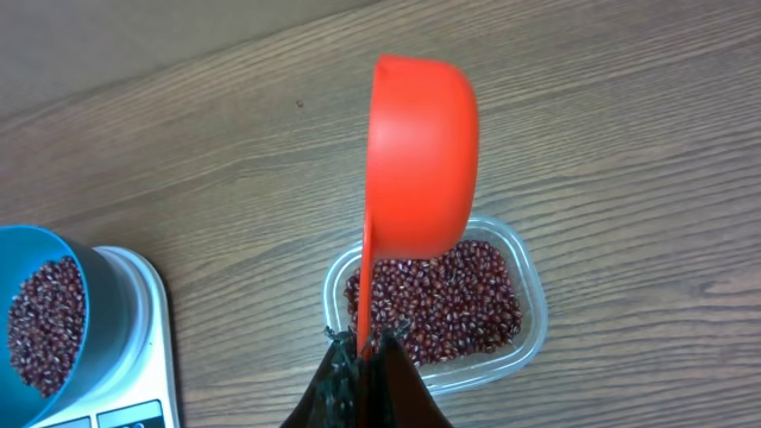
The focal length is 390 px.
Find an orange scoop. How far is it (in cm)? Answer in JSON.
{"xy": [423, 108], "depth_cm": 8.9}
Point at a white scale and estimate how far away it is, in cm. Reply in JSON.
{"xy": [131, 402], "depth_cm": 35.4}
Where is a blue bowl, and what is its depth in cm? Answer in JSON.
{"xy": [32, 245], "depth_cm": 34.9}
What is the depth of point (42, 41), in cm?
40.4
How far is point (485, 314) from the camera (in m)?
0.31
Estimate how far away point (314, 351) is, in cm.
35.8
